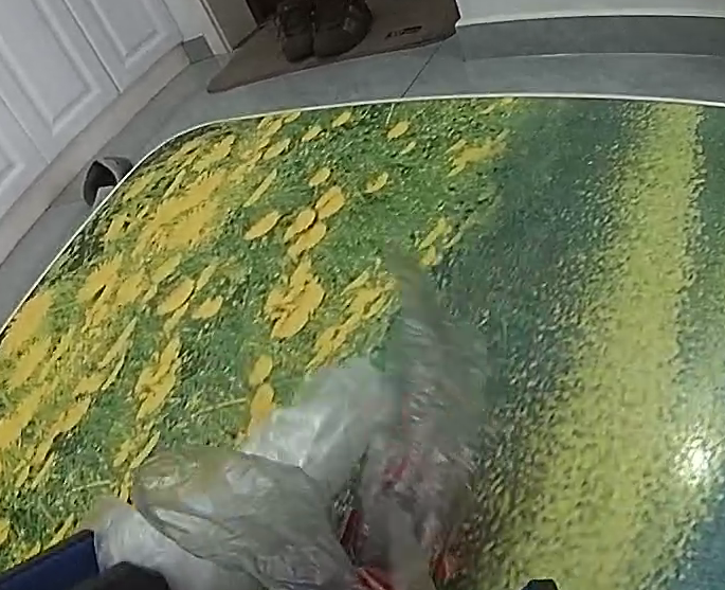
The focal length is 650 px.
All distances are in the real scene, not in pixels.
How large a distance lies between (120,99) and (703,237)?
2.061 meters

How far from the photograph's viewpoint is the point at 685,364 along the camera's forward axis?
144 mm

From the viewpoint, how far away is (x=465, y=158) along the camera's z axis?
23.8cm

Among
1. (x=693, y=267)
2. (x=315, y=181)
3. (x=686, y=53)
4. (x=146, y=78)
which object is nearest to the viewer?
(x=693, y=267)

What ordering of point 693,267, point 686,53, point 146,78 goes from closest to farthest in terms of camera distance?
point 693,267 < point 686,53 < point 146,78

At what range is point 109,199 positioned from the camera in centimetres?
34.9

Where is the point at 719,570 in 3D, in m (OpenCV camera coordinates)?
(0.071, 0.052, 0.108)

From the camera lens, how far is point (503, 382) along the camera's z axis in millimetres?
161

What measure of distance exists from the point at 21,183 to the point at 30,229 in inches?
5.25

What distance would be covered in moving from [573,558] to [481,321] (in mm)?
74

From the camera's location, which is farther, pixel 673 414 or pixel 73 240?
pixel 73 240

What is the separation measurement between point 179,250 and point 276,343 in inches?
3.62

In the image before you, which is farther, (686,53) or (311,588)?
(686,53)

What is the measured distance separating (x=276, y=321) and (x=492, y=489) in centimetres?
9.8

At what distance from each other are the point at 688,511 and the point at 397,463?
63mm

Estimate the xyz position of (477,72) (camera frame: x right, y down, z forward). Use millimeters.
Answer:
(232, -484, 1328)

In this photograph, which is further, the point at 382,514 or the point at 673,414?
the point at 673,414

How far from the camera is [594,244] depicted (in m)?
0.184

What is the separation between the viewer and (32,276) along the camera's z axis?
1.463 meters

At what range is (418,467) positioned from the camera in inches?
4.83

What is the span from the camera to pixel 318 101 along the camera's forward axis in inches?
58.85

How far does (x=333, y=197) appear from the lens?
0.251 metres

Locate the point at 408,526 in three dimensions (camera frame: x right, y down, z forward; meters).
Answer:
(0.008, 0.042, 0.114)
